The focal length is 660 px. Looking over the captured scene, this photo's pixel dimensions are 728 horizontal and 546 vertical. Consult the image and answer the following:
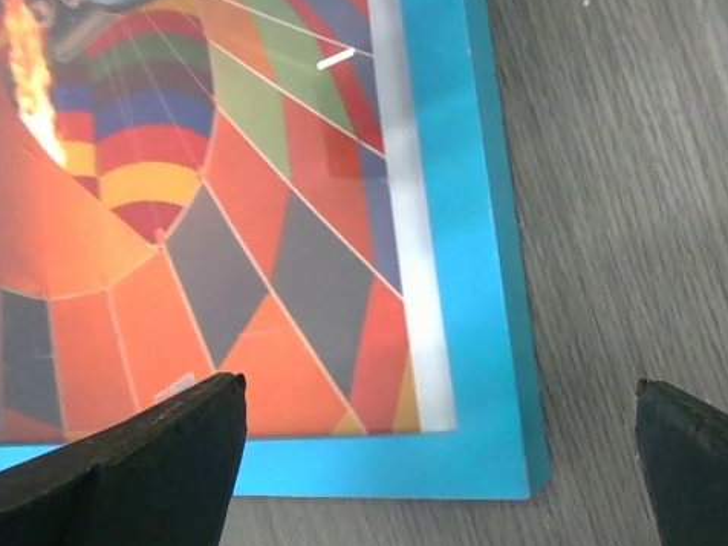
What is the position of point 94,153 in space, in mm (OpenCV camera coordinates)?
(-109, -48, 290)

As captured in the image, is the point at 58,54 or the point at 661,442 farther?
the point at 58,54

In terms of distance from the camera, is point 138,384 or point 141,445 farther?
point 138,384

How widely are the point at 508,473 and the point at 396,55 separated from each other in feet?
0.44

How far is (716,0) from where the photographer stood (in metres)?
0.17

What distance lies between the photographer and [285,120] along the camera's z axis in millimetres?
238

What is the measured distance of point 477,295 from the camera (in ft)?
0.65

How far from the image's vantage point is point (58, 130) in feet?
0.98

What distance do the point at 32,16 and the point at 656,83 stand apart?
0.848 ft

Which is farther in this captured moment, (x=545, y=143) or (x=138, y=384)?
(x=138, y=384)

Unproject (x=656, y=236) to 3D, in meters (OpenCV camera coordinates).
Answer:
(0.083, -0.011, 0.179)

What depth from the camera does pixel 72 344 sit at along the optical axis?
11.89 inches

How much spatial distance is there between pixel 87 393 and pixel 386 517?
0.15m

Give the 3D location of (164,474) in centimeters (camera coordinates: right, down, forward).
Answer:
(-3.2, 3.3, 11.1)

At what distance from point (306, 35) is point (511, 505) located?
0.556 ft

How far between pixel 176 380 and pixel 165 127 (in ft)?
0.32

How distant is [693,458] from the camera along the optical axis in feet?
0.35

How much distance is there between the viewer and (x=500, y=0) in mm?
203

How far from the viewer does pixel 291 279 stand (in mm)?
239

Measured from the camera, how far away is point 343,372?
0.745 feet

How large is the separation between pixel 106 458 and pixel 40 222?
9.42 inches

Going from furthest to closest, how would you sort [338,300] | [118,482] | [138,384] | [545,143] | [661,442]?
[138,384], [338,300], [545,143], [661,442], [118,482]

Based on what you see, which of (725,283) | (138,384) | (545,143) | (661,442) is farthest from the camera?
(138,384)
